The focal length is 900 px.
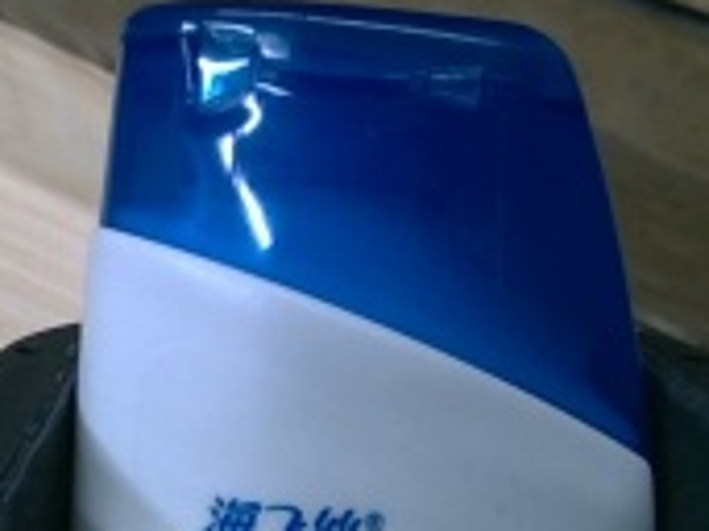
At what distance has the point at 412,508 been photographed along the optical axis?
0.236 ft

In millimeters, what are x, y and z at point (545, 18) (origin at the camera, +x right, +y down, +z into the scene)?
(25, -32, 124)

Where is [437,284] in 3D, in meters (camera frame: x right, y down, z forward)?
(0.007, 0.002, 0.076)

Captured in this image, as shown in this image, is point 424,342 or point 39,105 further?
point 39,105

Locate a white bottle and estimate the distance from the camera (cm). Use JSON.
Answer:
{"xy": [358, 445], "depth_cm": 7.2}

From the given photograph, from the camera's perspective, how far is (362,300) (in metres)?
0.074

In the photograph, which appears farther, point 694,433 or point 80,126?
point 80,126

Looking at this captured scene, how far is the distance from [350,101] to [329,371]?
23 mm

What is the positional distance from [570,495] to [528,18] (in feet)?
0.233

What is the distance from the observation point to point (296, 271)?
0.075 m

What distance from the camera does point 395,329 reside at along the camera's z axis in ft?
0.244

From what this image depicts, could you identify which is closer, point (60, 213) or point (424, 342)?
point (424, 342)

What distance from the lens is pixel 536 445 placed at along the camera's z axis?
76 millimetres

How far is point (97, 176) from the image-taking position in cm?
20.2

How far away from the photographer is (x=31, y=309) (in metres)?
0.186

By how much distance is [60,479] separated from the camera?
0.077 metres

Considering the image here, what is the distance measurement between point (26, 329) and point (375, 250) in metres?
0.130

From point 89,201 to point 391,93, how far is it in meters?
0.136
